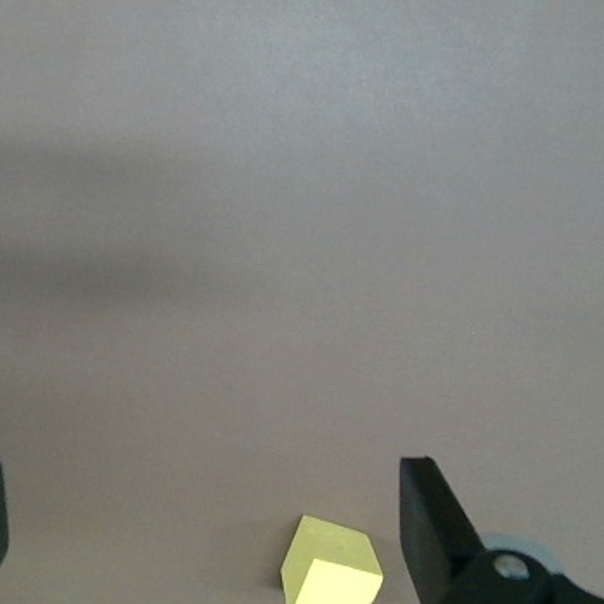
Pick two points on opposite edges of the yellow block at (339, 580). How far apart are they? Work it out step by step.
Actual size ≈ 8.2 cm
Opposite edges: (283, 562), (375, 592)
Apparent size = √((375 - 283)² + (592 - 562)²) = 97 px
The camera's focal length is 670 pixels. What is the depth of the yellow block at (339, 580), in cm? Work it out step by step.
Depth = focal length × actual size / apparent size = 670 × 8.2 / 97 = 56.6 cm
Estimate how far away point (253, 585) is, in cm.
59.9
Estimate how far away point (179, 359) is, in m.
0.553
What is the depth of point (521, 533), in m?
0.604
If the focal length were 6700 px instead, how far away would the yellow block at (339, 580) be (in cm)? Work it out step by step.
Depth = focal length × actual size / apparent size = 6700 × 8.2 / 97 = 566.4 cm
